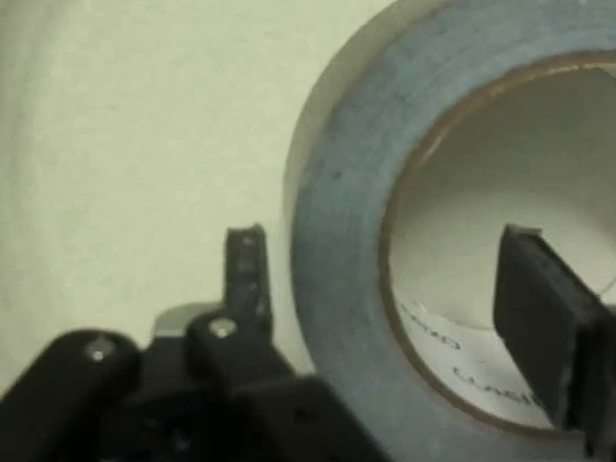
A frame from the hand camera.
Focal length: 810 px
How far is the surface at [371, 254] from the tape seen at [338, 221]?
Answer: 0.9 cm
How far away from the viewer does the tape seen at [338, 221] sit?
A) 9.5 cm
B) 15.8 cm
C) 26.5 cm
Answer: B
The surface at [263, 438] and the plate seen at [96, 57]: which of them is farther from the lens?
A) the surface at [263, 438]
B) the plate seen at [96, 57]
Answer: B
